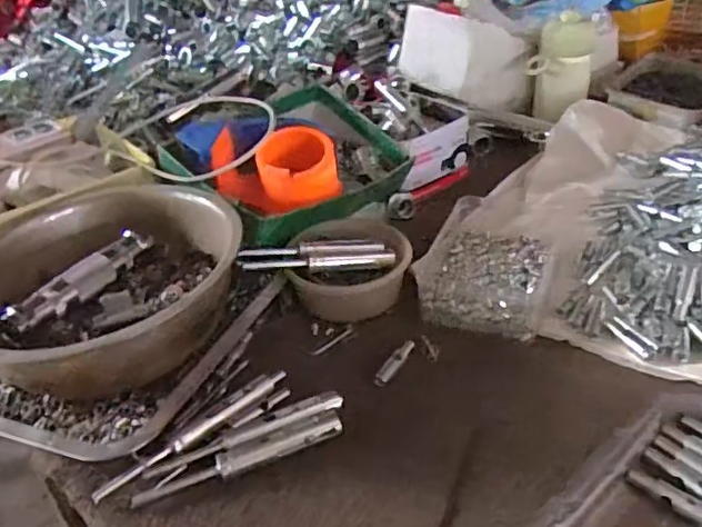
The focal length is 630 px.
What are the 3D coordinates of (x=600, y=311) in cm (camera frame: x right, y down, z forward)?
(20.9, 4.0, 52.8)

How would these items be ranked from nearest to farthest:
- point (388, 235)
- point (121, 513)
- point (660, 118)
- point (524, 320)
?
point (121, 513), point (524, 320), point (388, 235), point (660, 118)

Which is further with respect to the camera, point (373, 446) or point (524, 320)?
point (524, 320)

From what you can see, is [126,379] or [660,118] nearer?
[126,379]

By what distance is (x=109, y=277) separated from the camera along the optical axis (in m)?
0.498

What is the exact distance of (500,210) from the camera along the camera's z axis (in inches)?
26.47

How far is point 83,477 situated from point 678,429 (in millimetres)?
397

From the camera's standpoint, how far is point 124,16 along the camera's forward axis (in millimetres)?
1059

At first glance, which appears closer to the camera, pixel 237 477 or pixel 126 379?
pixel 237 477

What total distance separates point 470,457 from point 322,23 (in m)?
0.667

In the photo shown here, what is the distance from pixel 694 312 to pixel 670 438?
0.442 ft

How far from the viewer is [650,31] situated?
1002mm

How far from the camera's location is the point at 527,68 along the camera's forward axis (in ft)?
2.727

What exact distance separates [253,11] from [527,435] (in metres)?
0.747

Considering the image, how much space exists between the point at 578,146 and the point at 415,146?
0.203 meters

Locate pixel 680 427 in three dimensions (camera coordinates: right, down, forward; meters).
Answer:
(0.217, 0.108, 0.415)

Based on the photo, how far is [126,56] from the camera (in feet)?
3.314

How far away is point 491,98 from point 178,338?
574mm

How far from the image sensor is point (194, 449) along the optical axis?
44.1 cm

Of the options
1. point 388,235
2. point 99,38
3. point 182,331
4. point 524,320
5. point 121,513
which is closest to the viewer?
point 121,513

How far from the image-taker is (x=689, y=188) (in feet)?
2.022

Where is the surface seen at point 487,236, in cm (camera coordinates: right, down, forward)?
(13.4, -2.7, 62.3)

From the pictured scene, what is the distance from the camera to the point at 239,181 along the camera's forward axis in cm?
63.9
